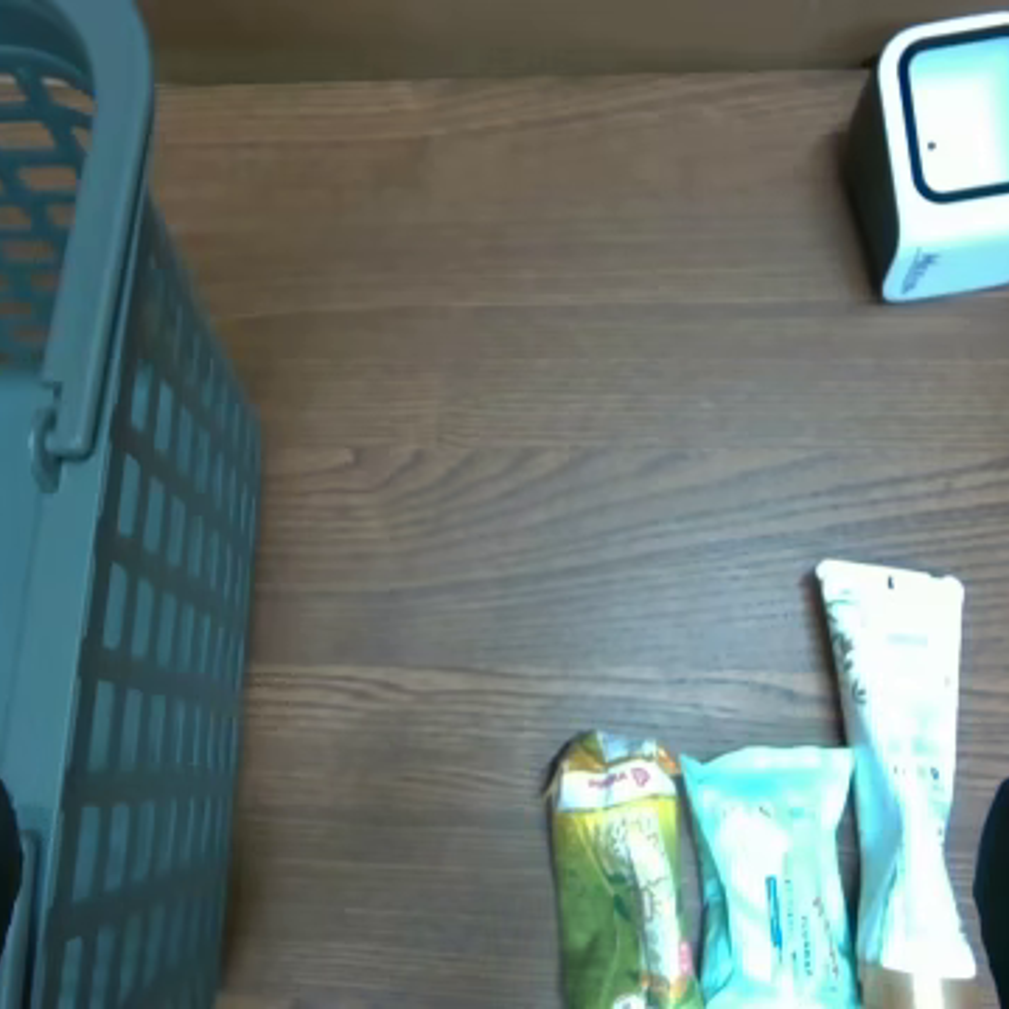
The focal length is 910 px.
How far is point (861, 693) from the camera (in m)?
0.433
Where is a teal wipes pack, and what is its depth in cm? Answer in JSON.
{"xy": [769, 794], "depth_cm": 42.8}
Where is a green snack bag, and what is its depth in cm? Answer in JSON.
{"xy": [612, 788], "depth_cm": 42.0}
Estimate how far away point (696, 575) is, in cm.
48.7
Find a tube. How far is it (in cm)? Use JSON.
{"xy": [892, 606], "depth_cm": 45.3}
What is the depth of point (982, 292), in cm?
52.1
